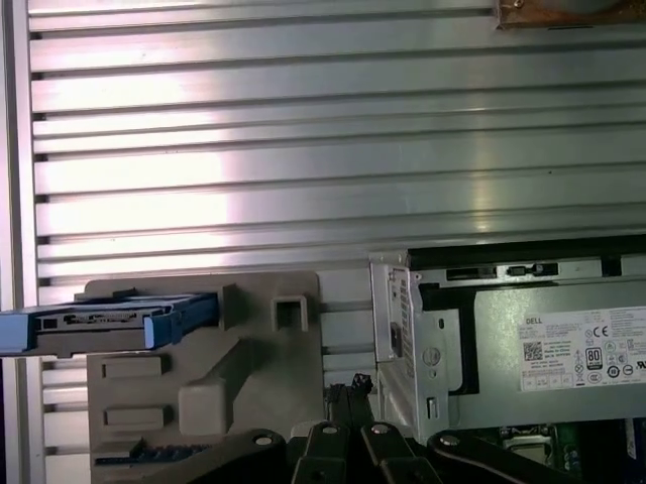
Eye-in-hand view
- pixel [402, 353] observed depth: 31.9 cm.
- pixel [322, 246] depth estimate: 37.7 cm.
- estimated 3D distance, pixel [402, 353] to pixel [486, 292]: 12.1 cm.
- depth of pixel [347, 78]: 38.0 cm.
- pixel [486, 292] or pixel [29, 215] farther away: Pixel [29, 215].
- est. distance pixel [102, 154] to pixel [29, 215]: 9.0 cm.
